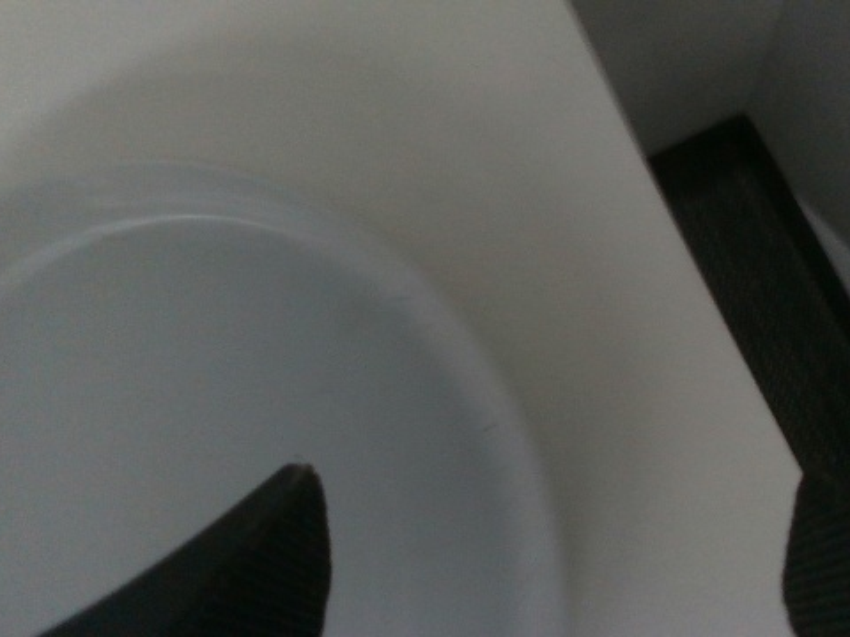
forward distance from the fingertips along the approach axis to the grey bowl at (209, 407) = 7 cm
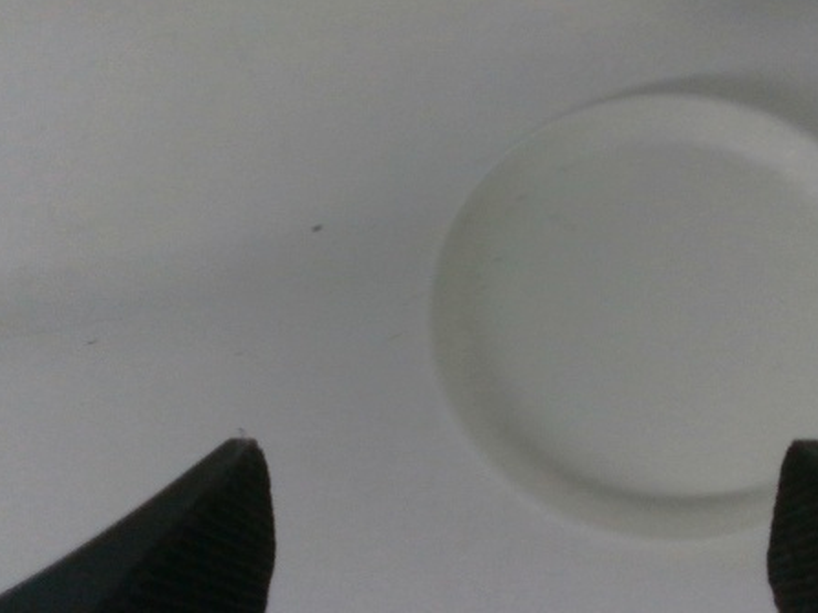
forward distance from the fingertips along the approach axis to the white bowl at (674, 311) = 22 cm
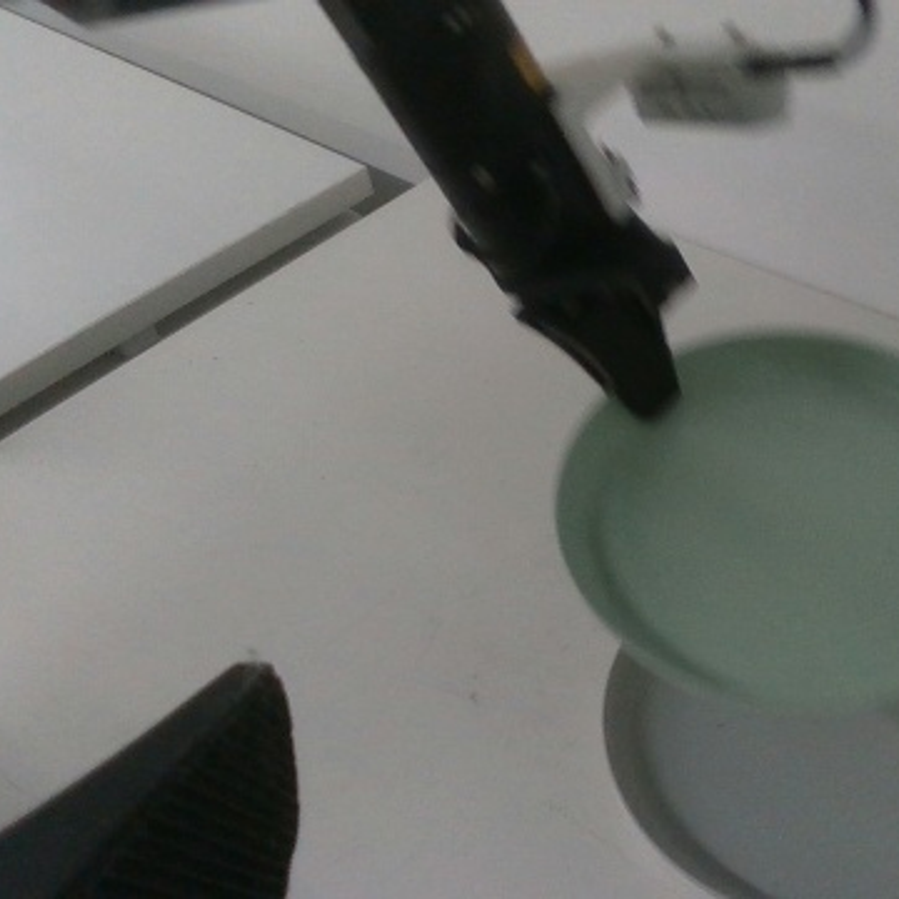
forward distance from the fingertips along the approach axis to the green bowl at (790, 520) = 31 cm
